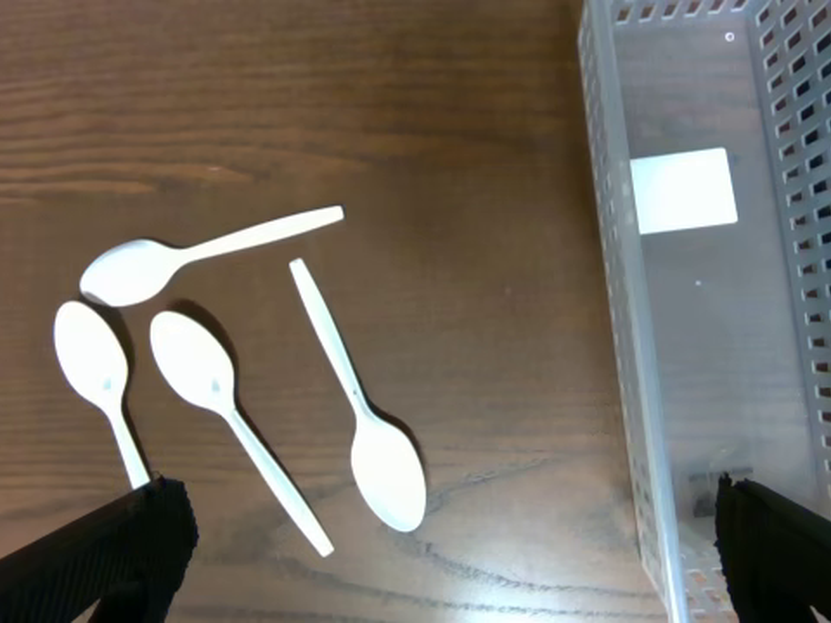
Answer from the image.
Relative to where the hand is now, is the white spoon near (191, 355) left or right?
Pretty sure it's left.
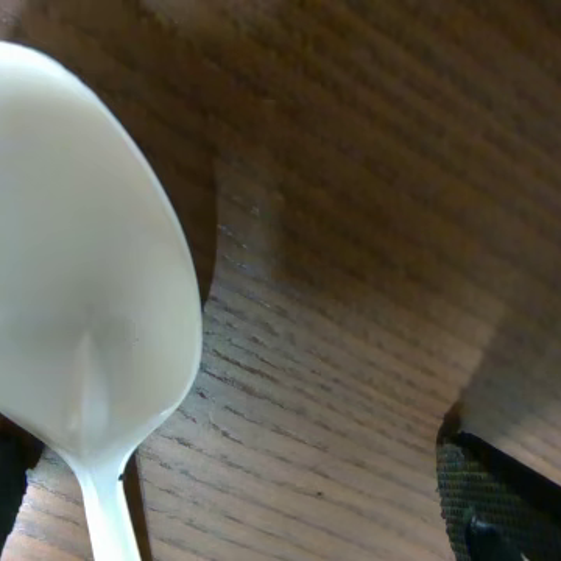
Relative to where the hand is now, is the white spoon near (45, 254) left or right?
Pretty sure it's left.
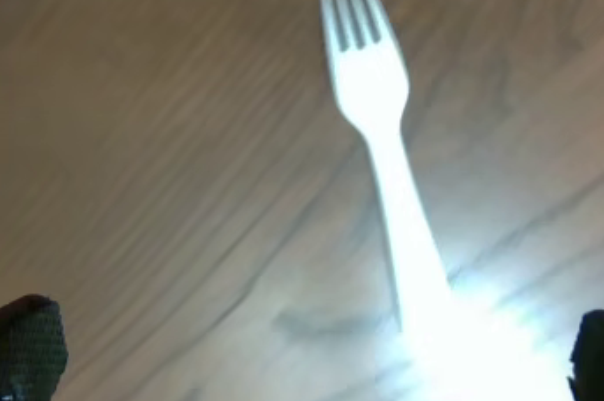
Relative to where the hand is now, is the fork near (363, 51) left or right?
Pretty sure it's right.
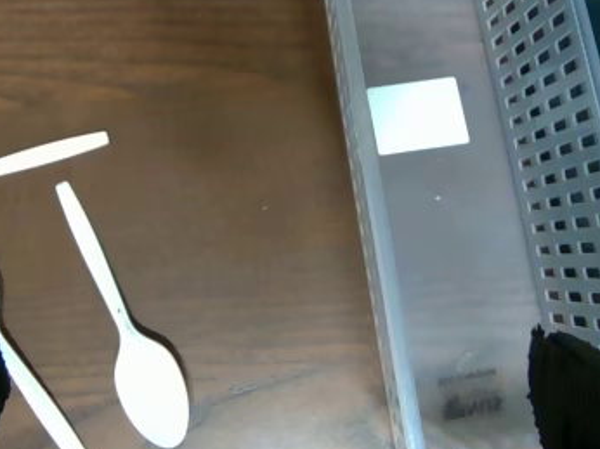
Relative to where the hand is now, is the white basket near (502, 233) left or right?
Pretty sure it's right.
